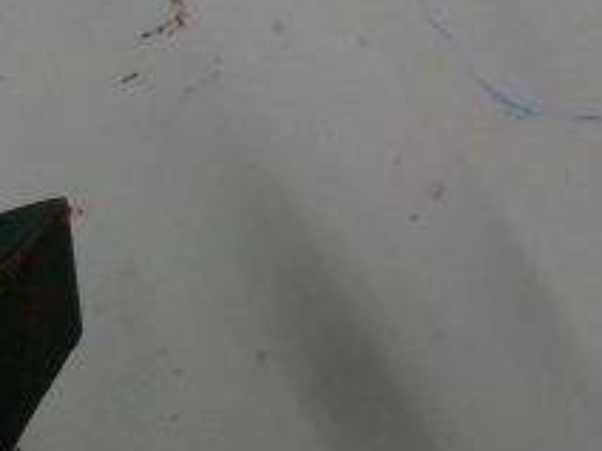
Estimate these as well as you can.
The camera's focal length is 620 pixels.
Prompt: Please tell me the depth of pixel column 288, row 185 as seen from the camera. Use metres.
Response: 0.184

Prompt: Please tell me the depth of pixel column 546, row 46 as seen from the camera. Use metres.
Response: 0.172

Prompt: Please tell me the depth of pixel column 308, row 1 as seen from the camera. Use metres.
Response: 0.189

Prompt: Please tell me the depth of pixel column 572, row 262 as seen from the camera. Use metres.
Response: 0.166

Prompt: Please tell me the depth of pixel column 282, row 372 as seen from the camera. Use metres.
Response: 0.179

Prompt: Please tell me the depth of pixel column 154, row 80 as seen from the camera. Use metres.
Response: 0.197

